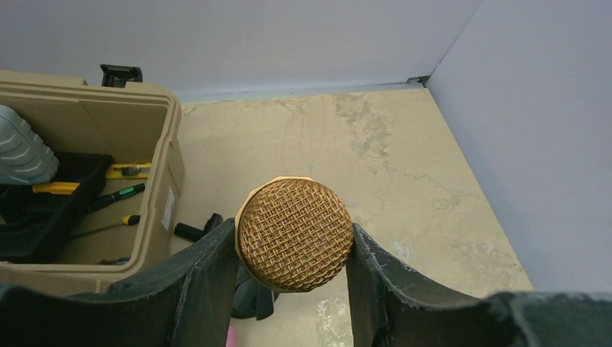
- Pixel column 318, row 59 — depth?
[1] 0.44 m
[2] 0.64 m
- [2]
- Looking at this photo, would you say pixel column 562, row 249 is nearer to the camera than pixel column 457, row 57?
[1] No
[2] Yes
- [2]
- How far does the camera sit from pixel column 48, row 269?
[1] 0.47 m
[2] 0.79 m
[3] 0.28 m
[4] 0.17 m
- [3]
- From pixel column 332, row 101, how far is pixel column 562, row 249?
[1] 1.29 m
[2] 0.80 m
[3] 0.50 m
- [3]
